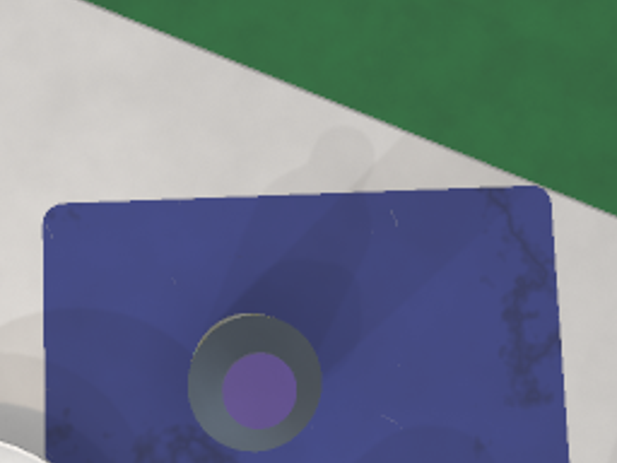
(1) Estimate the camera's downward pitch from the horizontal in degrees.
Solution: 84
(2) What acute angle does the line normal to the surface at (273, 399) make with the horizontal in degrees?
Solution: 90
